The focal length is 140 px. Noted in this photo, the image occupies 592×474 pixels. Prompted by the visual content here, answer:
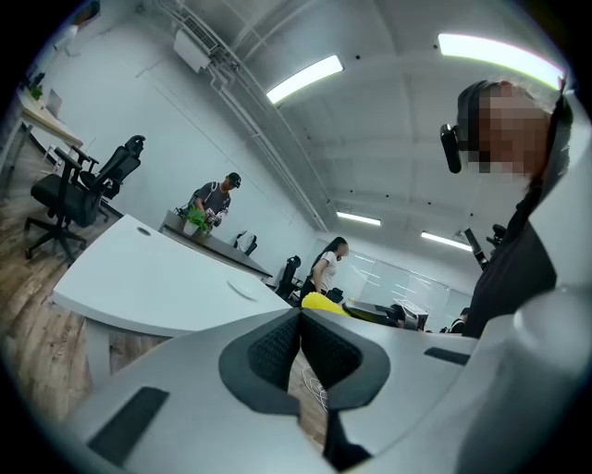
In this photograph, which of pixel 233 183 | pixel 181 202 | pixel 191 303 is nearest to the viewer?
pixel 191 303

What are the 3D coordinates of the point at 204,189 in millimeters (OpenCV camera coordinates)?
(-1259, -670, 1636)

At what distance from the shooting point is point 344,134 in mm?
2615

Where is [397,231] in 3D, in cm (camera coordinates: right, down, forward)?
(313.6, -21.4, 388.2)

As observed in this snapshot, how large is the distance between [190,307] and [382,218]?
5052 millimetres

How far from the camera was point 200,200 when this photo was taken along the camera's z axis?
1.598 meters

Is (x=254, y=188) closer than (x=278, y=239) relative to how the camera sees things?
Yes

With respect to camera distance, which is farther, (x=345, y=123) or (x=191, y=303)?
(x=345, y=123)

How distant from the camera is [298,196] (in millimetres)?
3925

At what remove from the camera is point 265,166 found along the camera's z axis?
131.80 inches

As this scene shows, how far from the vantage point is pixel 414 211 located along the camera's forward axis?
289.0 centimetres

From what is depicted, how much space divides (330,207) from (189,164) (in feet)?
14.175

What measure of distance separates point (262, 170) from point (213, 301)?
3.577m

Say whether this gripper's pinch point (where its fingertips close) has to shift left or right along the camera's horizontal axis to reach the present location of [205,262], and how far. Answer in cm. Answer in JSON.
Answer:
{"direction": "left", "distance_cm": 50.1}

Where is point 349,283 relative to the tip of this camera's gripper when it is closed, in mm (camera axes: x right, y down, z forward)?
(1542, 1313, 3880)

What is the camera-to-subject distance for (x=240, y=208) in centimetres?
318.5

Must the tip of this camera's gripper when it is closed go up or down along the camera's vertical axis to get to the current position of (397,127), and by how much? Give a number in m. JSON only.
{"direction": "up", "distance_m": 2.115}

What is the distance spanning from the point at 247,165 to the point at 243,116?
110.5 cm

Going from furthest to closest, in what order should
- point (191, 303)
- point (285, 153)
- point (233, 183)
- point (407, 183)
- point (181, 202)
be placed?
point (285, 153)
point (407, 183)
point (181, 202)
point (233, 183)
point (191, 303)

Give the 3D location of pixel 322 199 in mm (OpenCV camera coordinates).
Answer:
(892, -1433, 4962)

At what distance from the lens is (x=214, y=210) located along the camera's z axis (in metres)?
1.780

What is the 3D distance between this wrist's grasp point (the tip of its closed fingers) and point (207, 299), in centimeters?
41.1

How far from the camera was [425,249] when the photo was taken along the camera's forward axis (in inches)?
127.44

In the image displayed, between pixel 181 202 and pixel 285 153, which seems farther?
pixel 285 153

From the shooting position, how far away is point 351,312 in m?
0.217

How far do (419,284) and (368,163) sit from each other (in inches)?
135.85

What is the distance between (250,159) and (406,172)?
3.636 m
